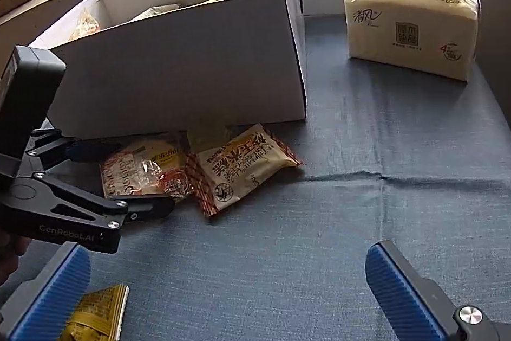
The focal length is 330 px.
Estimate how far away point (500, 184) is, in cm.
18.2
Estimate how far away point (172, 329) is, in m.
0.188
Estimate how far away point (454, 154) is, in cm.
21.5
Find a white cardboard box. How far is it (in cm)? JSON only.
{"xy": [229, 62], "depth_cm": 26.0}
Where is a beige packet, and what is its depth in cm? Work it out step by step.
Pixel: (223, 174)
Opposite edges: (193, 190), (279, 140)
Size in the image = sqrt((279 - 193)^2 + (190 - 140)^2) = 99 px
Actual size: about 7.7 cm
Distance = focal length * actual size / size in the image = 330 * 7.7 / 99 = 25.7 cm
